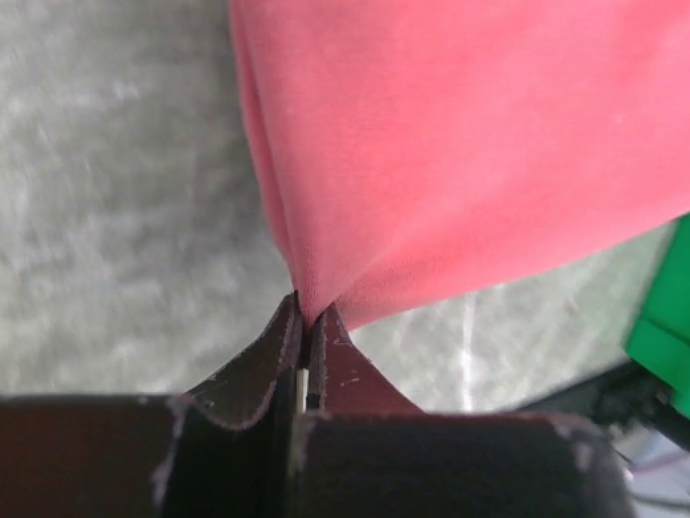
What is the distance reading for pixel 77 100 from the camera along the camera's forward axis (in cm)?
14.5

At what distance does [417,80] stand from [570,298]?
0.685ft

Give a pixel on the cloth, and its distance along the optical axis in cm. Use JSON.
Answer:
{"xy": [495, 111], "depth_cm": 19.9}

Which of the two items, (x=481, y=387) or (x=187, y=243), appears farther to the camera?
(x=481, y=387)

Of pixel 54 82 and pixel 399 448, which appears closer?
pixel 399 448

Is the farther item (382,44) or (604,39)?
(604,39)

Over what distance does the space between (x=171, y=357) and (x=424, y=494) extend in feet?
0.604

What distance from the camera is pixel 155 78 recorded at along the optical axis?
153 mm

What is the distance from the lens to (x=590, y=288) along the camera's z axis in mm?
340

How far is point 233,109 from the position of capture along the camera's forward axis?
0.170 meters

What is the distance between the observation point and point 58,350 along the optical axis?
0.174 metres

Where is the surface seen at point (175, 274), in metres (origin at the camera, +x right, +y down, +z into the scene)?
(-0.061, 0.006, 0.185)

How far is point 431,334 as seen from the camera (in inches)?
10.81

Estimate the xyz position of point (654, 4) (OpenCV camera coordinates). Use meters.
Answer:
(0.129, -0.106, 0.214)

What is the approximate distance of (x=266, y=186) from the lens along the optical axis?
0.595 feet

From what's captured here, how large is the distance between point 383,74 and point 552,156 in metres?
0.081

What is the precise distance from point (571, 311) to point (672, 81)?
0.160m

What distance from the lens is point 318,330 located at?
0.378 ft
